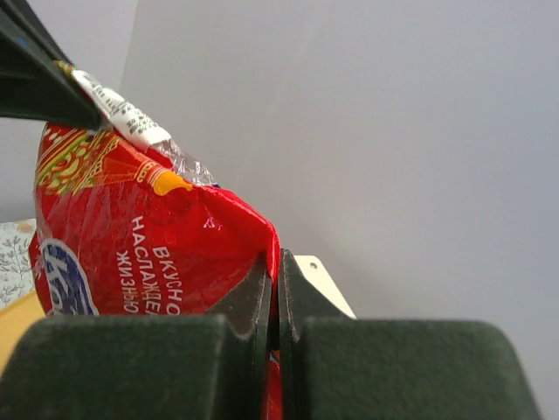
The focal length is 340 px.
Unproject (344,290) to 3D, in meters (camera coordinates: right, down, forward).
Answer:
(0.102, 0.120, 0.543)

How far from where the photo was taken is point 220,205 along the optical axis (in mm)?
138

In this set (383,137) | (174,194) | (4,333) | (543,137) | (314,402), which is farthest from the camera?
(4,333)

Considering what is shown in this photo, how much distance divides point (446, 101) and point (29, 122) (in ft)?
2.44

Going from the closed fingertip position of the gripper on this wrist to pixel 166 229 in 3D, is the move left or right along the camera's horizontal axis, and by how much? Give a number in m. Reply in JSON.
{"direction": "left", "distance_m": 0.047}

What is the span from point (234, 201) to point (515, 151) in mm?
384

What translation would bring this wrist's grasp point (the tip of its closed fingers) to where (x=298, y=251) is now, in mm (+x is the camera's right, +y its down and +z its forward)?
(33, 45, 433)

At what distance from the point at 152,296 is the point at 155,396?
0.454 ft

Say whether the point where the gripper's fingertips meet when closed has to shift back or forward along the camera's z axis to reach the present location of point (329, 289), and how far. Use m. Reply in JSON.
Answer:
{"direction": "forward", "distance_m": 0.333}

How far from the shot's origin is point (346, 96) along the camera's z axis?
486 millimetres

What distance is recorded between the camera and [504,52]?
37.4 cm

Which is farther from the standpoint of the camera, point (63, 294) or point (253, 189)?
point (253, 189)

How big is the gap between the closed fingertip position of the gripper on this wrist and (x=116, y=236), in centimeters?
7.6

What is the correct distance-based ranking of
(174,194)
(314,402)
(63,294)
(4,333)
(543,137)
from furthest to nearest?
(4,333) → (543,137) → (63,294) → (174,194) → (314,402)

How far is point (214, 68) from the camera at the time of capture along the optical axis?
0.61m

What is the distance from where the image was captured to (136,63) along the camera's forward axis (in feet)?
2.35

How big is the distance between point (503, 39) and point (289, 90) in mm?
283

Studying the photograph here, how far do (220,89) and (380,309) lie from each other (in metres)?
0.46

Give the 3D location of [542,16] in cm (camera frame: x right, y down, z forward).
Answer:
(27.1, -20.3, 35.1)

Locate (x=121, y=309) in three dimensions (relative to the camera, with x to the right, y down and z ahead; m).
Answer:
(-0.077, 0.046, 0.166)

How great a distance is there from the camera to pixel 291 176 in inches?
22.22

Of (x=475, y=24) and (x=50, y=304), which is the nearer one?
(x=50, y=304)

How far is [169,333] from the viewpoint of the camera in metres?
0.03

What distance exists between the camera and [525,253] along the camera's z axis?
1.294 feet

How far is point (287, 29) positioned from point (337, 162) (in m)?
0.22

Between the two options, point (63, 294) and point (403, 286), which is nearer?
point (63, 294)

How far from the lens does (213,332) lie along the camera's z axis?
0.03m
